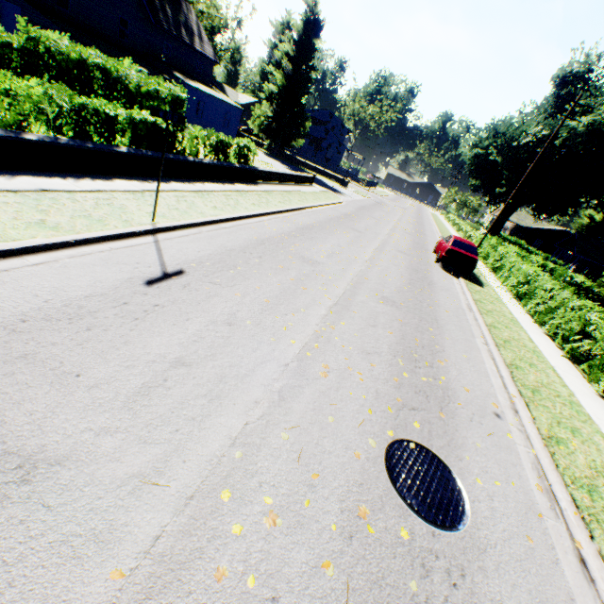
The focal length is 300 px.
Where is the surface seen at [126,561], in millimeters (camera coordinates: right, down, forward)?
(-1284, 1900, 2215)

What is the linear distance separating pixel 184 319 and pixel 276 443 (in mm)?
2429

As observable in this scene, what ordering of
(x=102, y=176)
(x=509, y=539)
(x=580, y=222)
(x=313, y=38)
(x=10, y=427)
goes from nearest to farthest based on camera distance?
1. (x=10, y=427)
2. (x=509, y=539)
3. (x=102, y=176)
4. (x=313, y=38)
5. (x=580, y=222)

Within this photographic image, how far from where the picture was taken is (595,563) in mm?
3607

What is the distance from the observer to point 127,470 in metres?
2.71

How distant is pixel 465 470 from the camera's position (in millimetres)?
4270

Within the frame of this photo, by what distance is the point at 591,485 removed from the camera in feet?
16.0

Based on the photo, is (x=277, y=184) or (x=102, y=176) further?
(x=277, y=184)

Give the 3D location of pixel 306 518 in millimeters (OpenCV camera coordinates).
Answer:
(41, 2097, 2924)

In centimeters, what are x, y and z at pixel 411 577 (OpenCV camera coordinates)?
(103, 258, 284)

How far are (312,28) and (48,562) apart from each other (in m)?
44.2

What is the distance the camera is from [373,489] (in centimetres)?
346

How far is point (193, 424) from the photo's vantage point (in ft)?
10.9

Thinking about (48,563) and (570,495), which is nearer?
(48,563)

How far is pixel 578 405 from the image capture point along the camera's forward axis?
7359 mm

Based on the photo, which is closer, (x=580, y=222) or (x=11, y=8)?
(x=11, y=8)

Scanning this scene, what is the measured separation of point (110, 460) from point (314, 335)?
3731 millimetres

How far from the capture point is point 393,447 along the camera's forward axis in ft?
13.5

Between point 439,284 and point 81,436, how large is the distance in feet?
43.1

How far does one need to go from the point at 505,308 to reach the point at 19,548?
1584 cm

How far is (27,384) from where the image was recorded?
3.03 meters

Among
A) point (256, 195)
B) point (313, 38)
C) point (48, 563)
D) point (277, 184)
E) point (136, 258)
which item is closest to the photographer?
point (48, 563)

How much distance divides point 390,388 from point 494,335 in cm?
631
